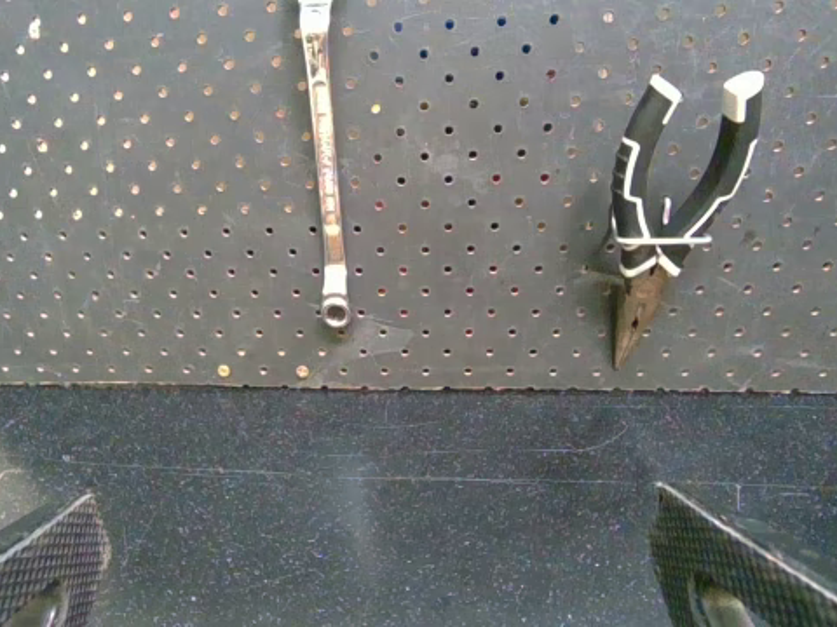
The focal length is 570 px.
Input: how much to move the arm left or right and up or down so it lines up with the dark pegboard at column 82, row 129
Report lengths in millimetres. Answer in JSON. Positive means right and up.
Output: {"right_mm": -177, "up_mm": 25}
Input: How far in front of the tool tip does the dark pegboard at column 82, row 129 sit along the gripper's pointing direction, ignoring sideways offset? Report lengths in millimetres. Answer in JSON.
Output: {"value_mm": 254}
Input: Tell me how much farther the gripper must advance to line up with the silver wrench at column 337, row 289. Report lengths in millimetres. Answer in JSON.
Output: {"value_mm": 236}
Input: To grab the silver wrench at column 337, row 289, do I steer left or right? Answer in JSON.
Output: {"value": "left"}
